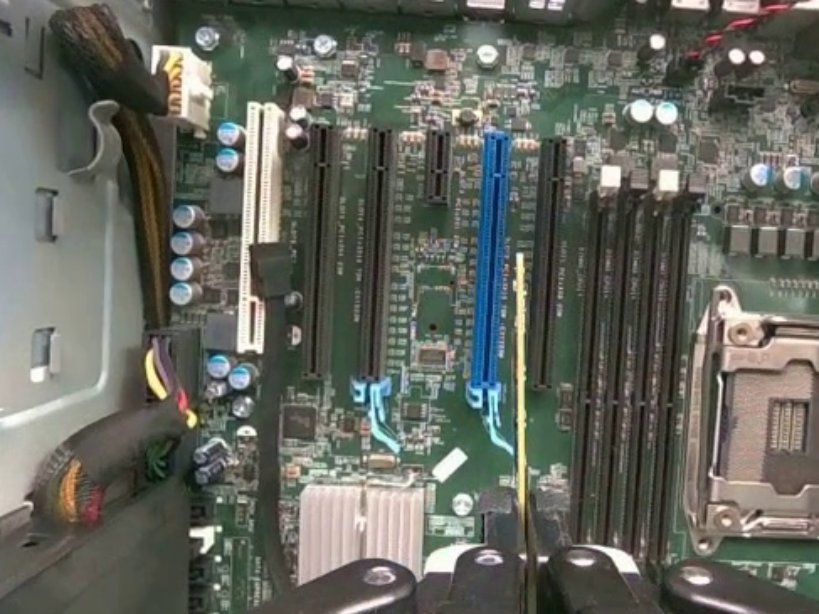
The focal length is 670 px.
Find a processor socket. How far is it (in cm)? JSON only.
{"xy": [787, 389], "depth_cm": 24.7}
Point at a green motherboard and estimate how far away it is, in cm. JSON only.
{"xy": [710, 224], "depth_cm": 24.6}
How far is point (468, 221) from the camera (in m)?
0.24
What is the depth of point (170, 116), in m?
0.21
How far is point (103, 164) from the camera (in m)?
0.19
